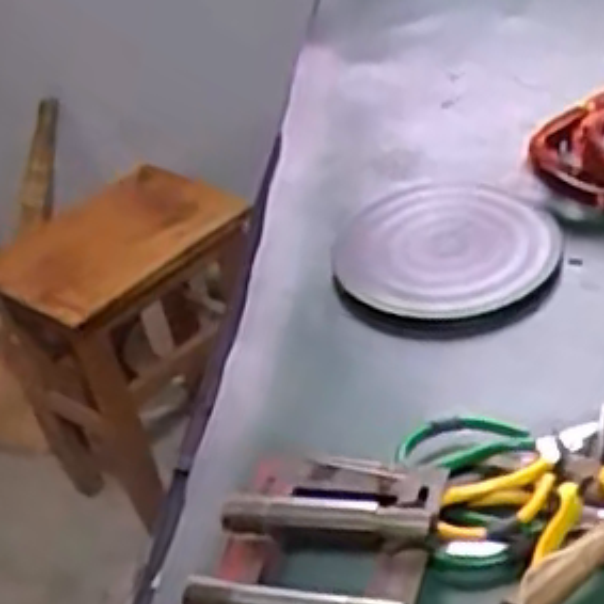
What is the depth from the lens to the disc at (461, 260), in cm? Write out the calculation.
Edges: (334, 251), (563, 251)
Real span parallel to the image plane ≈ 20.1 cm
Apparent span = 563 − 334 = 229 px
Focal length ≈ 1200 px
Depth = focal length × real span / apparent span = 1200 × 20.1 / 229 = 105.3 cm
